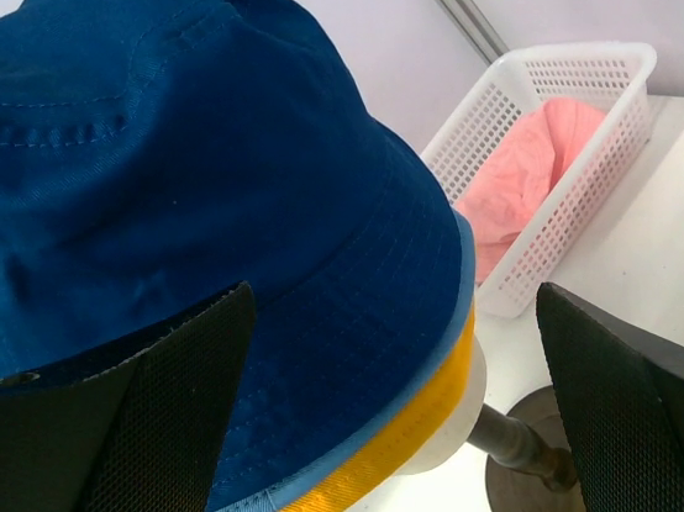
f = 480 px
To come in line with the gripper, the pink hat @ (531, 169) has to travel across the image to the left.
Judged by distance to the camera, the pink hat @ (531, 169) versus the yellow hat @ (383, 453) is farther.
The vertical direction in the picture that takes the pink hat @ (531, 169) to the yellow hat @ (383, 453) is down.
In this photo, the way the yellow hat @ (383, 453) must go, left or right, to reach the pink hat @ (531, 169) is right.
